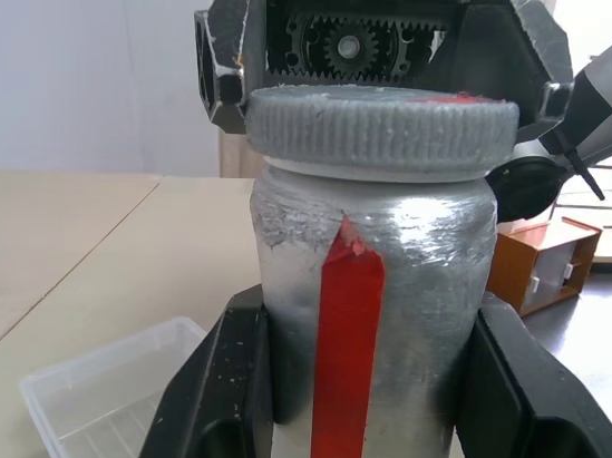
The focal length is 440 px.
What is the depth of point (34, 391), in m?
0.235
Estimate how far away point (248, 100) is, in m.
0.066
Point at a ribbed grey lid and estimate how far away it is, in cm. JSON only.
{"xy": [395, 128], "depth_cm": 5.7}
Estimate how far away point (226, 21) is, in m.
0.071
